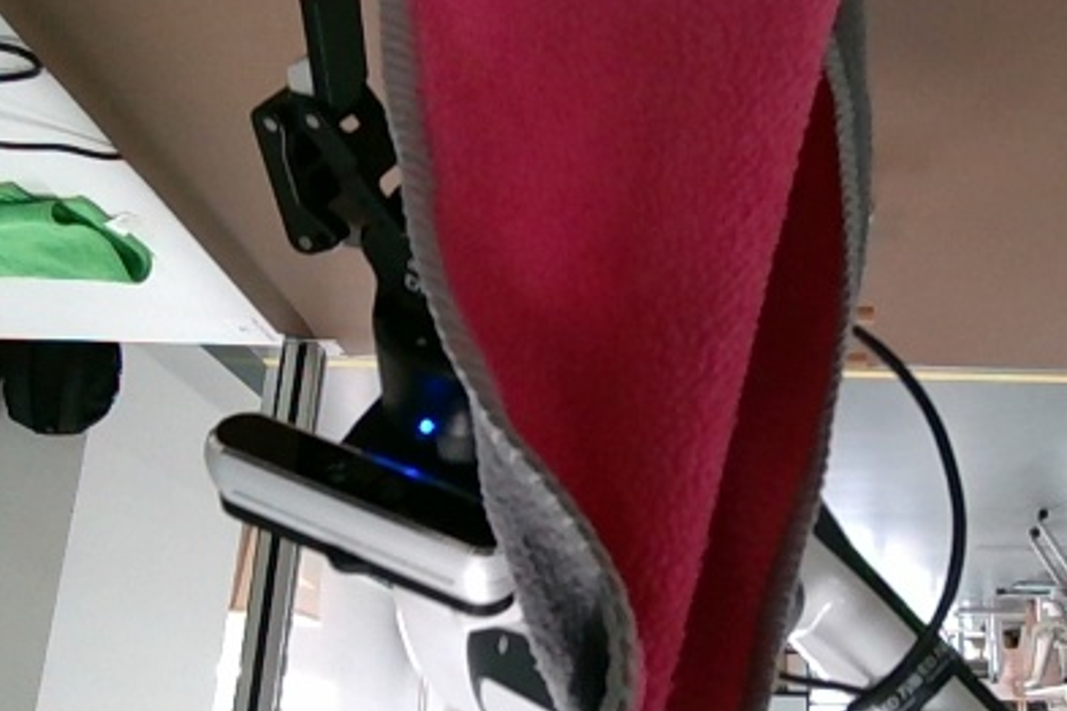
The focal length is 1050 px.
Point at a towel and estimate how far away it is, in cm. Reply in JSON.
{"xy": [625, 39], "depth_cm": 16.4}
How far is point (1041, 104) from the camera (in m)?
0.78
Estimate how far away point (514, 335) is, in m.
0.17
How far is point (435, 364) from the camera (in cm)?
37.6
